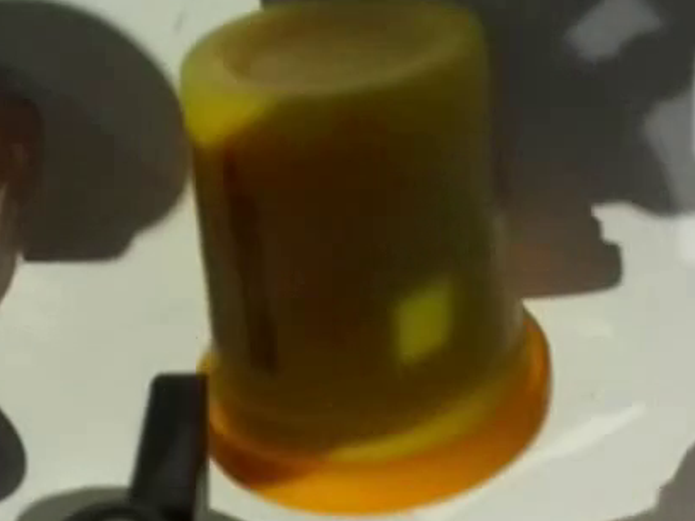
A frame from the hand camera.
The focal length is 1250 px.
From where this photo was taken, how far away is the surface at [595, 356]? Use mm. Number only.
205

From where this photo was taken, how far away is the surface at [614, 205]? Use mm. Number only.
185

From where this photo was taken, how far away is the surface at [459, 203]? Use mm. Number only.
150

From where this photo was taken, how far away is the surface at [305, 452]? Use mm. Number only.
156

